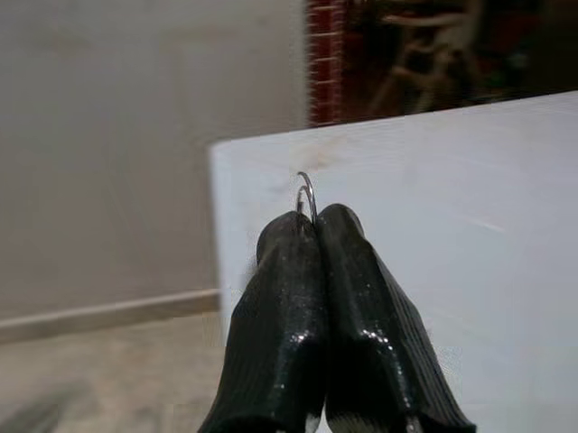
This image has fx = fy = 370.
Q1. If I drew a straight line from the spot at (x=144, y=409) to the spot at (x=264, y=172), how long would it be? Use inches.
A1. I get 31.8 in.

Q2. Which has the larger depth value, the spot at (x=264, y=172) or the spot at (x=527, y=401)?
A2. That would be the spot at (x=264, y=172).

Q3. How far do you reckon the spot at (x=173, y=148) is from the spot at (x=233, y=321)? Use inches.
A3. About 33.8 in apart.

